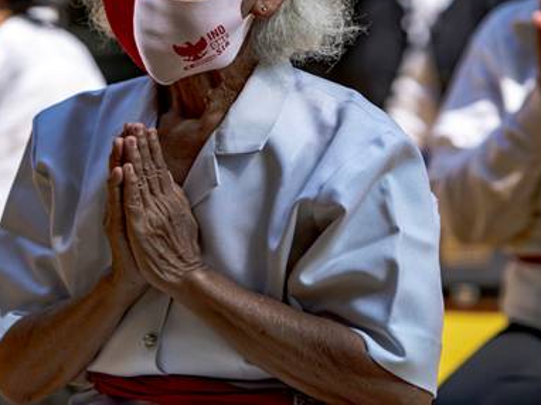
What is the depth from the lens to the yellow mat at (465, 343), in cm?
1023.4
